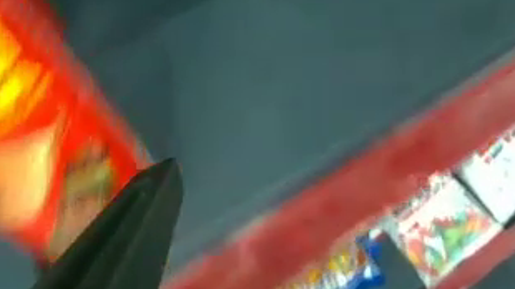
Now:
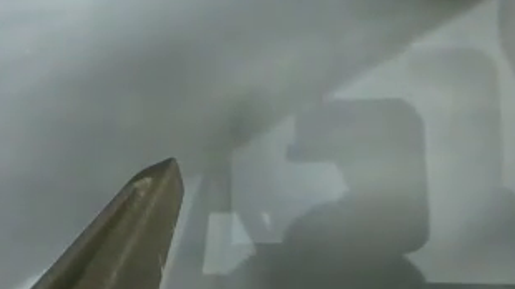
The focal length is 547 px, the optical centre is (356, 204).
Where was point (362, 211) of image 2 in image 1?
out of view
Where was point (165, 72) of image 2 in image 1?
out of view
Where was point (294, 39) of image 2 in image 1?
out of view
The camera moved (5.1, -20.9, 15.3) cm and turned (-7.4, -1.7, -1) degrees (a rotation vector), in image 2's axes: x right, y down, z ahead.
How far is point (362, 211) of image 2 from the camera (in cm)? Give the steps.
Same point in image 1: out of view, so can't triangulate
Depth by eye ≈ 15.9 cm
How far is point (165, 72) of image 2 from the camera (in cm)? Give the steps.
Same point in image 1: out of view, so can't triangulate
Depth by eye ≈ 18.0 cm
